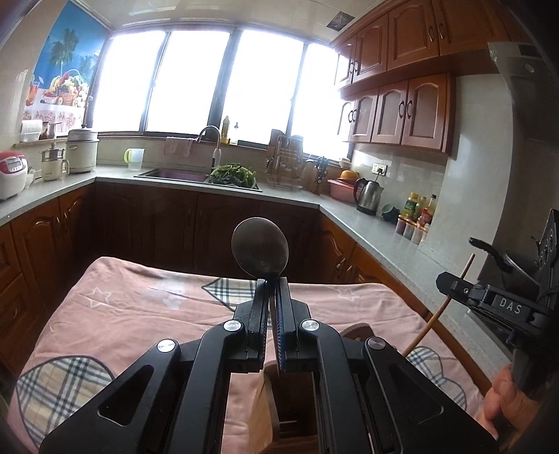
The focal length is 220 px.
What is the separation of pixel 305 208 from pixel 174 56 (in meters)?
1.832

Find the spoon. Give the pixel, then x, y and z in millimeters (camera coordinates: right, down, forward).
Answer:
(260, 249), at (-5, 12, 123)

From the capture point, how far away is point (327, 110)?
5.746 ft

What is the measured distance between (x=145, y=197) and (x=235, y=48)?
5.085 feet

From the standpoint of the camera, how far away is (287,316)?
0.277ft

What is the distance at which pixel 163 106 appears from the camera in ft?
5.057

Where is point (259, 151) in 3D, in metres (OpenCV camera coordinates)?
(-0.072, -0.610, 1.618)

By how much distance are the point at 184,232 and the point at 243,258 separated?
46.65 inches

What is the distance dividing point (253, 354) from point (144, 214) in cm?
128.6

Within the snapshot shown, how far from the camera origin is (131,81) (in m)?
1.360

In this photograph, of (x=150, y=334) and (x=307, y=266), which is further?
(x=307, y=266)

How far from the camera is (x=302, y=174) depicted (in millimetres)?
1565

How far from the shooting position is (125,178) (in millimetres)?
1026

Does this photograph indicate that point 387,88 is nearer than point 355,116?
Yes

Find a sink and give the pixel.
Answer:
[175,174]

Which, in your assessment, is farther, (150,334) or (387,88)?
(387,88)

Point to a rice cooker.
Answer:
[11,174]

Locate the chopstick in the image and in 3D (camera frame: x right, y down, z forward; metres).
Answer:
(438, 311), at (0.157, 0.076, 0.142)

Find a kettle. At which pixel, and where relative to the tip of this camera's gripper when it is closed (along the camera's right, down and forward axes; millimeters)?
(369, 195), offset (663, -256, 1181)

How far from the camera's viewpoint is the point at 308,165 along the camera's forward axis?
1571 millimetres

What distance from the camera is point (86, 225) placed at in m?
0.954

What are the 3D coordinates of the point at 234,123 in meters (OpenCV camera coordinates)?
(-0.277, -0.850, 1.577)

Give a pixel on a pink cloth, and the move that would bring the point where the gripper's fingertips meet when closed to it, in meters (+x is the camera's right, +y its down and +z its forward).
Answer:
(122, 307), offset (-0.265, 0.108, 0.177)
